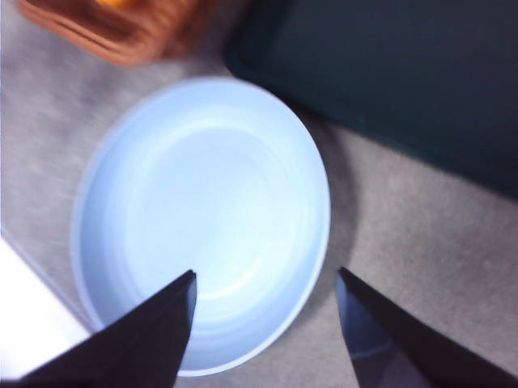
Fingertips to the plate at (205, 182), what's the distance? About 0.170 metres
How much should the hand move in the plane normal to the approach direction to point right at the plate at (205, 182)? 0.047 metres to the left, 0.022 metres down
